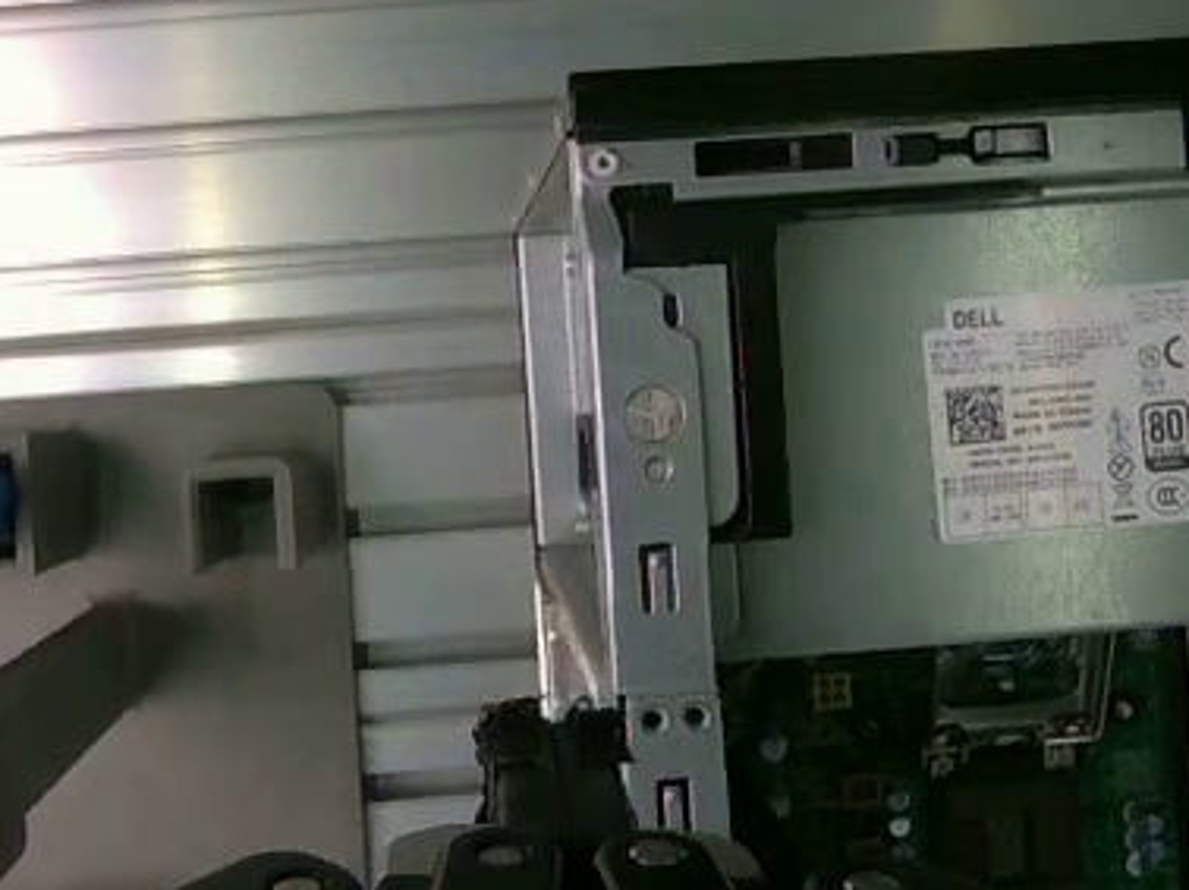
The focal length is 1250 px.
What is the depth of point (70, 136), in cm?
37.3
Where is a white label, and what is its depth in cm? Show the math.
Position in the image: (1184, 397)
Endpoints: (1133, 287), (1153, 522)
Apparent span = √((1153 − 1133)² + (522 − 287)²) = 236 px
Physical span ≈ 4.2 cm
Depth = focal length × physical span / apparent span = 1250 × 4.2 / 236 = 22.2 cm
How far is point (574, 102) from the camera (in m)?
0.203
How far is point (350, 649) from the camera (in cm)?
36.5
